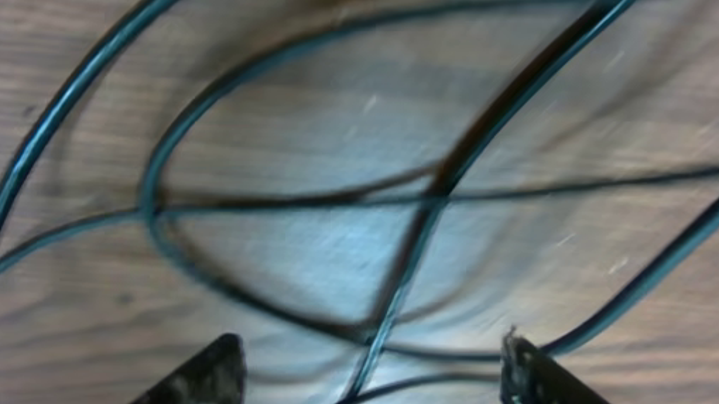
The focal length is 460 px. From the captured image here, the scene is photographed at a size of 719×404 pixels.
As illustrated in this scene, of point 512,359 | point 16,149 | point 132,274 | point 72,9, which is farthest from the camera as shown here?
point 132,274

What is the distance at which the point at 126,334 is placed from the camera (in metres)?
0.175

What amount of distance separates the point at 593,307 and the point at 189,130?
0.145 meters

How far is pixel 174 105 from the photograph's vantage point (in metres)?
0.130

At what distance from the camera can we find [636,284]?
15.1cm

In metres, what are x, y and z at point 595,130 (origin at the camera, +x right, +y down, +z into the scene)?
(0.066, -0.020, 0.126)

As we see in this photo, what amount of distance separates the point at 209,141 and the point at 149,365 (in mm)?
103

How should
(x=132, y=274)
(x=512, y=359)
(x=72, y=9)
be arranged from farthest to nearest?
(x=132, y=274), (x=72, y=9), (x=512, y=359)

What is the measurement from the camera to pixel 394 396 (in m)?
0.185

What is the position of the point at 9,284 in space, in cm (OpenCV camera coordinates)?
(-12.4, 2.9, 16.7)

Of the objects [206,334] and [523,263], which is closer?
[523,263]

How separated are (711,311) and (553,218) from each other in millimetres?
73

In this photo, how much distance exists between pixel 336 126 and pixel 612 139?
78 mm

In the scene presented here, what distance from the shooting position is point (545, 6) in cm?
11.1

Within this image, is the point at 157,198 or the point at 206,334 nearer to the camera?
the point at 157,198

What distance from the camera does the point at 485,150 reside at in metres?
0.130

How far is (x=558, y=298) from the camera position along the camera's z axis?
15.6cm

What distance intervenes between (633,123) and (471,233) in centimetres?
5.6

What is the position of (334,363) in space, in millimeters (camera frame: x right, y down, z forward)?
(-10, 62, 178)

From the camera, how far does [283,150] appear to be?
0.134m

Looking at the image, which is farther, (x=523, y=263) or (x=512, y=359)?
(x=523, y=263)

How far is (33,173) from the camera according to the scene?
14.3 cm

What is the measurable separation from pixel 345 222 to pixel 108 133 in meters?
0.074
